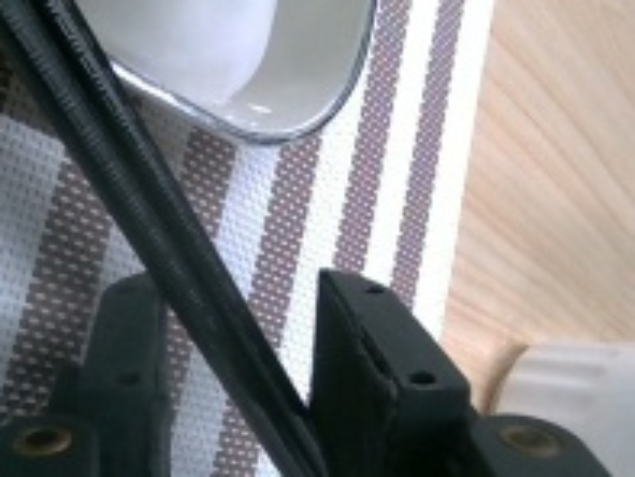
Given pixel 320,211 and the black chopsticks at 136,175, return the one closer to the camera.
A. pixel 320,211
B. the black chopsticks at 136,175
B
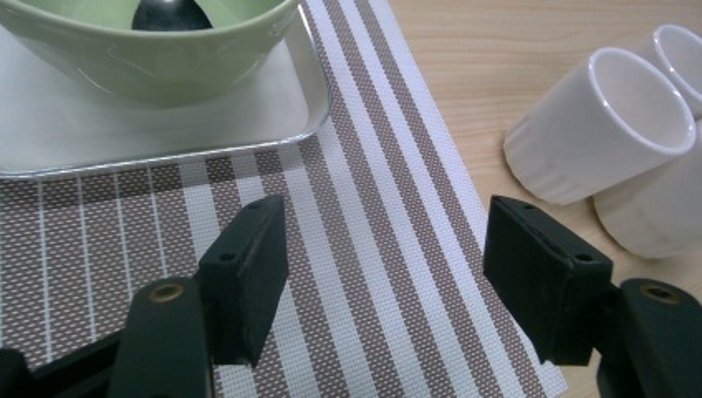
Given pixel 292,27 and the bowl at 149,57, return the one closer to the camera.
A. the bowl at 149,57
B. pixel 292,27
A
